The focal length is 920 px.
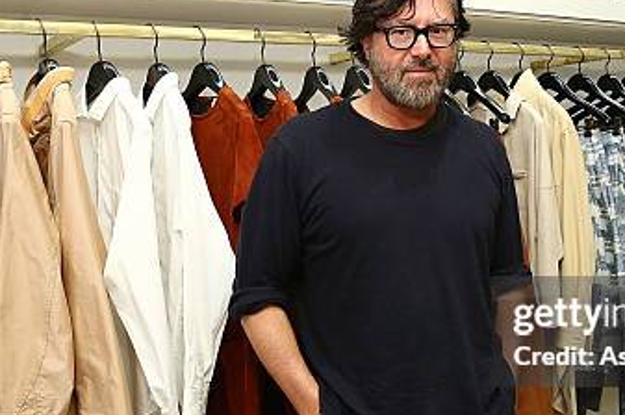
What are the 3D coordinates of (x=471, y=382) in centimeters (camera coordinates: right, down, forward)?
(27, 30, 157)

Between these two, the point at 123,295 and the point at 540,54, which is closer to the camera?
the point at 123,295

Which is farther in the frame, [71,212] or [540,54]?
[540,54]

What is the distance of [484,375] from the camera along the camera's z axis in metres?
1.61

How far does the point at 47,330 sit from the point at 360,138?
2.02 feet

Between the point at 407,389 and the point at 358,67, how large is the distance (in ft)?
2.73

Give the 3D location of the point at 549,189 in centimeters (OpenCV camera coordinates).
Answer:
(55, -4, 212)

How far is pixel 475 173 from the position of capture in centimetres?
163

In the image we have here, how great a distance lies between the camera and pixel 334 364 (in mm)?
1594

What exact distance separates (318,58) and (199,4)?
0.53m

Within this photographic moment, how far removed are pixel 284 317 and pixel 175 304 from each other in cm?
27

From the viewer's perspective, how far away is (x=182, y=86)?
2.19 metres

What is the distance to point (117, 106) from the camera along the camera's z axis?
5.79 ft

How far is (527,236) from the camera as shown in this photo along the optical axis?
214cm

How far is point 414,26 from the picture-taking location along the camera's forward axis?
1544 millimetres

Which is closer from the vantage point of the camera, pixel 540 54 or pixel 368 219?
pixel 368 219

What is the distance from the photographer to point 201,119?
1.92 meters

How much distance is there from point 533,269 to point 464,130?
0.58 meters

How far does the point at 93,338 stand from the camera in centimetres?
163

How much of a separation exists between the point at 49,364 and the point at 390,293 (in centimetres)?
58

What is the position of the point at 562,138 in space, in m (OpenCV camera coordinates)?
(0.61, -0.17, 2.20)
